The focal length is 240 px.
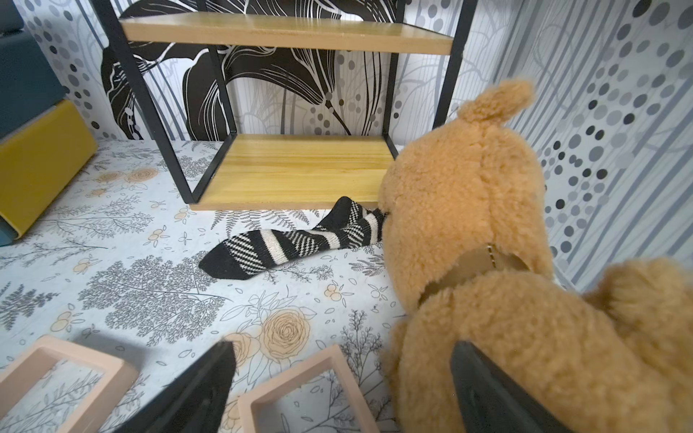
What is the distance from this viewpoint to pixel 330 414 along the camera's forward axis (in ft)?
0.527

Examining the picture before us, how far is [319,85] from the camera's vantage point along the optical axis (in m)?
0.430

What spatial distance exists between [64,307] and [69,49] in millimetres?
414

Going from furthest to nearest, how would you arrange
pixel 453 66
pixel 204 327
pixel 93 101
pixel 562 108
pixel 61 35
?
pixel 93 101 → pixel 61 35 → pixel 562 108 → pixel 453 66 → pixel 204 327

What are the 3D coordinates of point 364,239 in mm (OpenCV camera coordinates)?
(23, 23, 261)

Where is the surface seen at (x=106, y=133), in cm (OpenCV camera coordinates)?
(-44.3, -14.5, 45.3)

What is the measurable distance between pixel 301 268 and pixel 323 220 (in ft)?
0.217

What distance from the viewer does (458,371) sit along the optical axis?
0.301ft

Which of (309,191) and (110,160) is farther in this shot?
(110,160)

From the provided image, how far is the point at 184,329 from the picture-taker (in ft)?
0.643

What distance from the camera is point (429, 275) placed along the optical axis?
0.511ft

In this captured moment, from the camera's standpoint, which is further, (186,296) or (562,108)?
(562,108)

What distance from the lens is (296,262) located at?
0.818ft

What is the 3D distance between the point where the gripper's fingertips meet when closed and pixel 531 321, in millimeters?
79

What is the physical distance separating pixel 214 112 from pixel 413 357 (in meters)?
0.481

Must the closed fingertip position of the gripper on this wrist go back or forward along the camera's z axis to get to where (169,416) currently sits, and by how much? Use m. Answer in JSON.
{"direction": "back", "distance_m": 0.034}

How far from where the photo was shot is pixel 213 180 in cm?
33.4

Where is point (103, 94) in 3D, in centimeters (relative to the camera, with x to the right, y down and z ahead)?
(-41.4, -19.6, 41.8)

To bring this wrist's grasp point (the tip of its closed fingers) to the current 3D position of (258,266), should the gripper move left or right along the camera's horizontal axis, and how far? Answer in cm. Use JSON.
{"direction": "left", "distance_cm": 7.8}

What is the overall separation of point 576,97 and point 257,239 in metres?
0.415

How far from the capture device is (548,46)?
34.1 centimetres

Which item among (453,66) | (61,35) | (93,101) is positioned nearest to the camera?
(453,66)

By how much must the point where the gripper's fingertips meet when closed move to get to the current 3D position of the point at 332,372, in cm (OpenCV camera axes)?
(-0.8, 5.7, 8.3)

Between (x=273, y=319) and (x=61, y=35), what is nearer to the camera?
(x=273, y=319)

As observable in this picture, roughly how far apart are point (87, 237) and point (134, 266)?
0.263 ft

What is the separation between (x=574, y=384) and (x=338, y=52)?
17.89 inches

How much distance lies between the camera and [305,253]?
23.5cm
